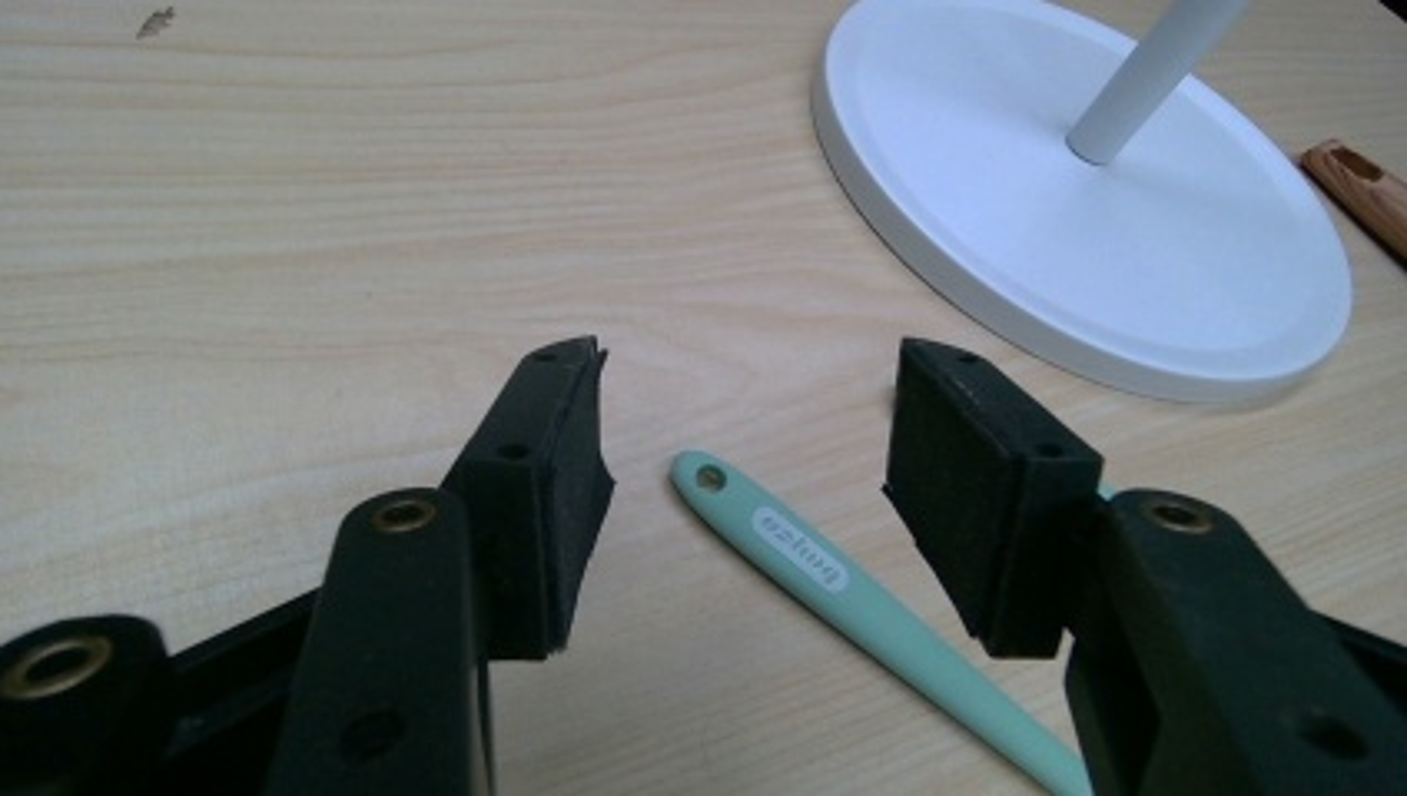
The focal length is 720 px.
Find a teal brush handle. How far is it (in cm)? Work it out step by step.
Location: (784, 545)
Opposite edges: (864, 647), (900, 603)
Size in the image = √((900 - 864)² + (647 - 603)²) = 57 px
True size ≈ 1.2 cm
Distance from the camera = focal length × true size / size in the image = 720 × 1.2 / 57 = 15.2 cm
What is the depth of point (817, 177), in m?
0.234
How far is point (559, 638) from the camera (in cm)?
8.4
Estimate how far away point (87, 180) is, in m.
0.170
